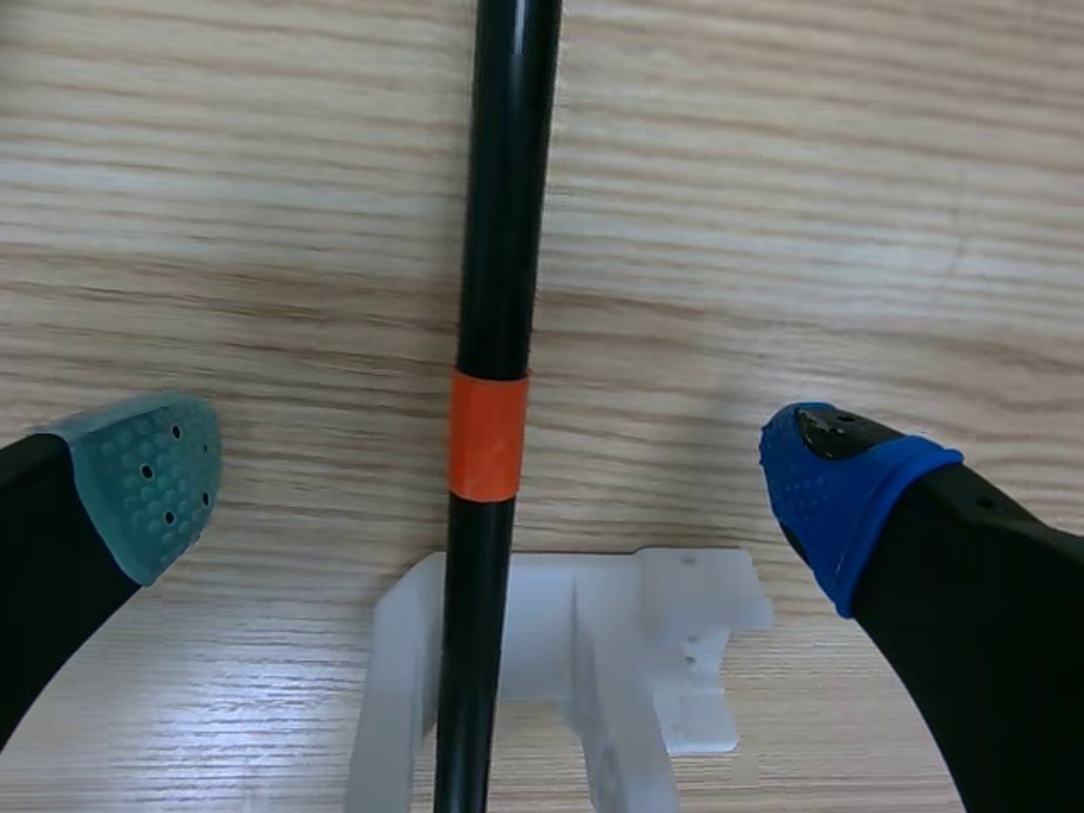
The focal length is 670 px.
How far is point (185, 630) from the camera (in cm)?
15.6
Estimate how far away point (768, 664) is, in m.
0.181
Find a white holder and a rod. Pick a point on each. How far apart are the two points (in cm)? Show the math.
White holder: at (612, 636), depth ≈ 13.9 cm
Rod: at (517, 34), depth ≈ 8.8 cm
Difference across the image ≈ 9.9 cm
Depth difference = 13.9 - 8.8 = 5.1 cm
Straight-line distance = sqrt(difference across the image^2 + depth difference^2) = sqrt(9.9^2 + 5.1^2) = 11.1 cm
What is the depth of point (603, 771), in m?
0.123
